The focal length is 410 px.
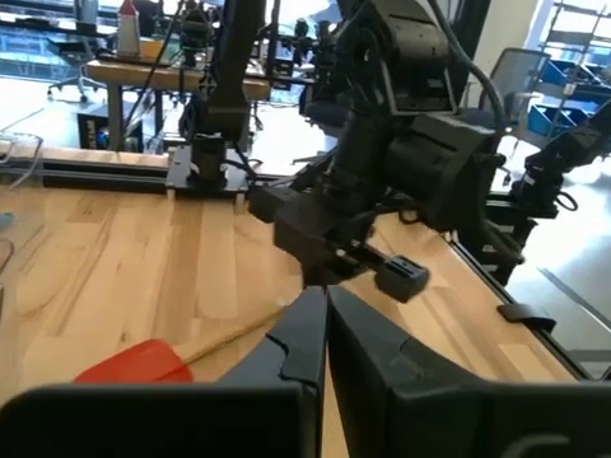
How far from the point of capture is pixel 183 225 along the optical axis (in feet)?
1.829

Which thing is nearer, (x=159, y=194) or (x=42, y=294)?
(x=42, y=294)

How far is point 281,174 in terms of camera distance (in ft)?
2.404

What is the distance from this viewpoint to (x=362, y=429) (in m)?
0.073

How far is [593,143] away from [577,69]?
3807 millimetres

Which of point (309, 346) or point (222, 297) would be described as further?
point (222, 297)

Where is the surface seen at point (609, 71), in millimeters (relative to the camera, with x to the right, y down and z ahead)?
(2761, -1433, 3846)

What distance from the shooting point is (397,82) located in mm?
311

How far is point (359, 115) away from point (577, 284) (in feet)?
8.309

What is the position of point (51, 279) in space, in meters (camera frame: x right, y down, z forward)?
(-0.264, 0.052, 0.414)

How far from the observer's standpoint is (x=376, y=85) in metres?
0.306

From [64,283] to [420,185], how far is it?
36.0 centimetres

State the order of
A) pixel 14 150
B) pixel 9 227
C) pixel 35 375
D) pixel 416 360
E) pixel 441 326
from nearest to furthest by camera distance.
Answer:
pixel 416 360
pixel 35 375
pixel 441 326
pixel 9 227
pixel 14 150

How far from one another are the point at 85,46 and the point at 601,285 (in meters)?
4.129

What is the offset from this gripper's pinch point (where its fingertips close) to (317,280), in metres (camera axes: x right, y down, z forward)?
(0.005, 0.029, 0.286)

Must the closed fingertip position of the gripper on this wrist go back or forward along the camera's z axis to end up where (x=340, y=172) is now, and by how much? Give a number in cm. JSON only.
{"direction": "forward", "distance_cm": 23.7}

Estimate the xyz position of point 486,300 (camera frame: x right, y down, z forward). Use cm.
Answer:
(21.7, 8.6, 50.2)

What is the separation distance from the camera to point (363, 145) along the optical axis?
331 millimetres

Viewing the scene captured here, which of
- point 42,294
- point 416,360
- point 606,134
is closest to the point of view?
point 416,360

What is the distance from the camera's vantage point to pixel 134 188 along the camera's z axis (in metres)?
0.629

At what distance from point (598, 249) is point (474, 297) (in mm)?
2924

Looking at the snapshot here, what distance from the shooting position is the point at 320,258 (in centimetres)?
32.5

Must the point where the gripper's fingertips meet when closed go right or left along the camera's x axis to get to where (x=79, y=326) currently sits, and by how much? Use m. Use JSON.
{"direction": "left", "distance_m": 0.210}

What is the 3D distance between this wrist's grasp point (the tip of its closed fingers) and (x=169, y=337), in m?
0.300

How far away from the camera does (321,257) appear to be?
1.064 ft

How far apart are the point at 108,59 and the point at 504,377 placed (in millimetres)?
1906

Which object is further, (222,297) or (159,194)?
(159,194)
